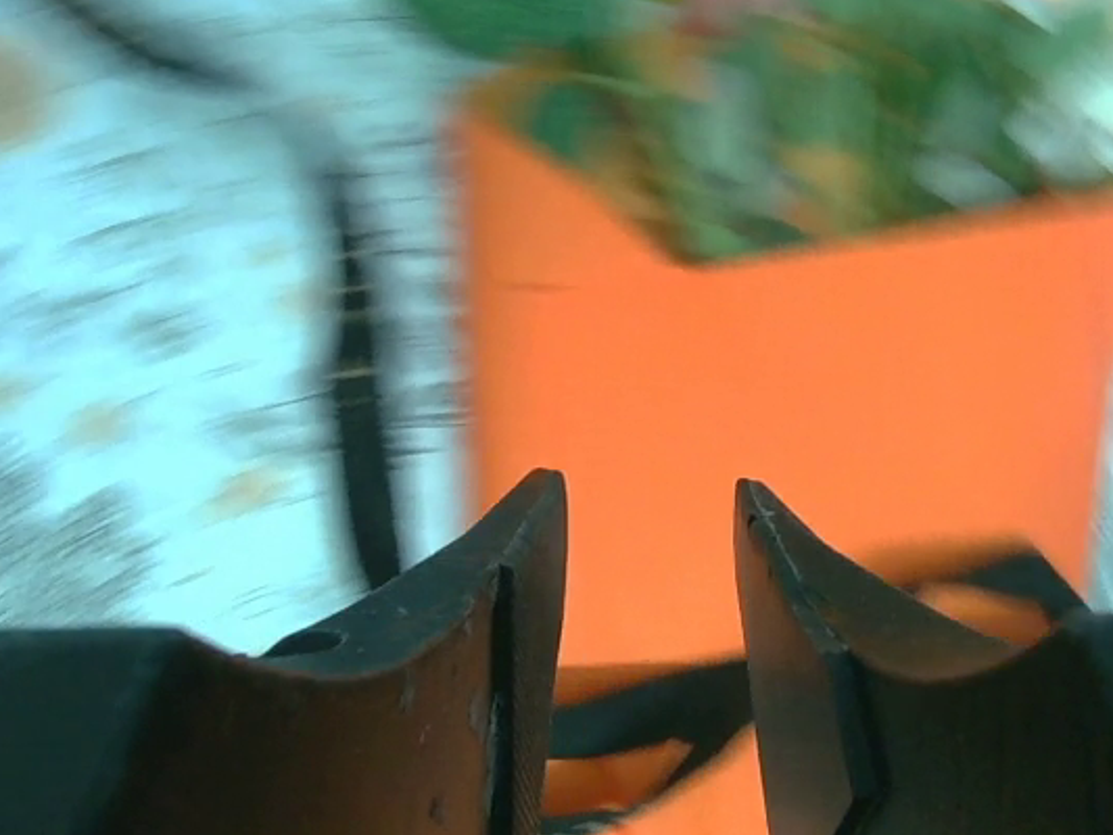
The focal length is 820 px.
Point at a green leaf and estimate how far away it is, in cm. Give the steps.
Pixel: (569, 115)
Edges: (546, 147), (590, 88)
Apparent size = sqrt((590 - 546)^2 + (147 - 88)^2) = 74 px
Real size ≈ 2.5 cm
Distance = focal length * real size / apparent size = 820 * 2.5 / 74 = 27.7 cm
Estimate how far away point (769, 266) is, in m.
0.298
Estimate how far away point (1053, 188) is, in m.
0.349
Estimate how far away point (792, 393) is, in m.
0.298
